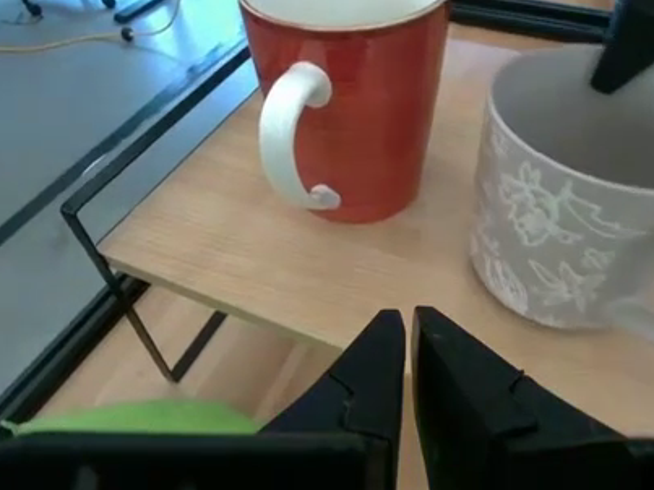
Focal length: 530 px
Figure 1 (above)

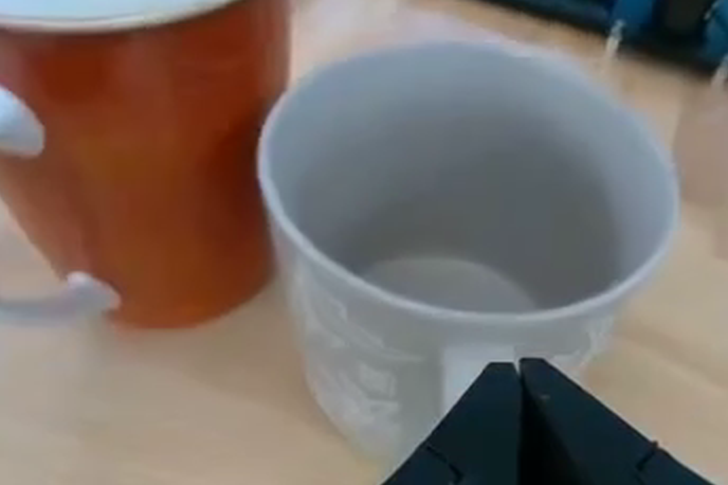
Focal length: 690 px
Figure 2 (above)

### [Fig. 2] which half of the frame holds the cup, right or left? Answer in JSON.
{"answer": "left"}

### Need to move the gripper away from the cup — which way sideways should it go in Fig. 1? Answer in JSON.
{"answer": "left"}

